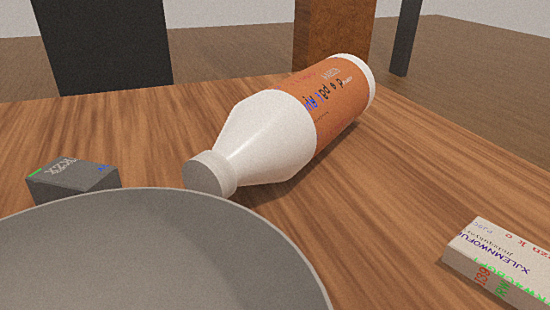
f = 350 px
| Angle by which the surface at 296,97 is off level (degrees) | 24 degrees |
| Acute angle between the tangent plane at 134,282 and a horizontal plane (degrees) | 50 degrees |
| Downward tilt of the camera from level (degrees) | 31 degrees |
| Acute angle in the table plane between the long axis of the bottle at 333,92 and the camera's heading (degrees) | 32 degrees |
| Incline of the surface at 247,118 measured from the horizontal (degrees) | 25 degrees |
